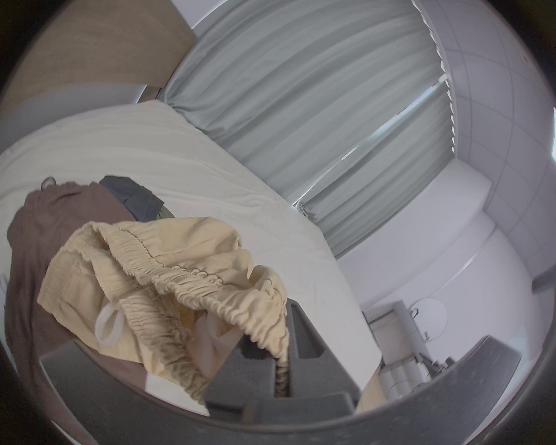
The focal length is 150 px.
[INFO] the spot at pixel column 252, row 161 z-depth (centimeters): 115
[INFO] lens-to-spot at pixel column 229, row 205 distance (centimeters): 58
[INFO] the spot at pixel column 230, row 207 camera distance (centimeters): 58
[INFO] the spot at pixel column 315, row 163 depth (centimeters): 124
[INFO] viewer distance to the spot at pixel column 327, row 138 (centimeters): 110
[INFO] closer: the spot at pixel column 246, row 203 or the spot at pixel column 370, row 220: spot at pixel column 246, row 203
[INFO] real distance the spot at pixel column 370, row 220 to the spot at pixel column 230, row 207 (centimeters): 195
